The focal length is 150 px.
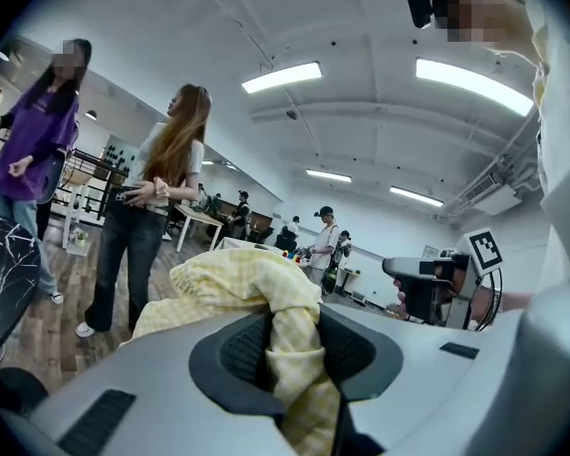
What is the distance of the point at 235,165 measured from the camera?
408.0 centimetres

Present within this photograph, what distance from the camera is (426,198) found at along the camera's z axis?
283.0cm

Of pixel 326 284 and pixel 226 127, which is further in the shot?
pixel 226 127

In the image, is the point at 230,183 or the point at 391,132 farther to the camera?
the point at 230,183

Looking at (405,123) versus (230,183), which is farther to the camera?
(230,183)

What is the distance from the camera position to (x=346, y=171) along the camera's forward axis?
473.3 centimetres

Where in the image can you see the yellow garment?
[235,276]

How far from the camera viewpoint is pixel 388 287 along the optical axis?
14.210 ft

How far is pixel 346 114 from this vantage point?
256.4 centimetres

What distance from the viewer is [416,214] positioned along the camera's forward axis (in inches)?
167.27

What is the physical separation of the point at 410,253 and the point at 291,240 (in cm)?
418.2

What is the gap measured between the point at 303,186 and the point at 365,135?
3748 millimetres

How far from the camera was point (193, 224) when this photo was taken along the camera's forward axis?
4685 millimetres

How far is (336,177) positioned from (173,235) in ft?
16.161

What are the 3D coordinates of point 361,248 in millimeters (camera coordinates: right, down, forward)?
(2724, 730, 4999)

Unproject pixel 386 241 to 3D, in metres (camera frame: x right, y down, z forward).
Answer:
(3.519, 0.462, 4.628)

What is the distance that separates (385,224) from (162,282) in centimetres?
610.9

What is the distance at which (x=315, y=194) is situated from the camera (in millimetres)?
6256
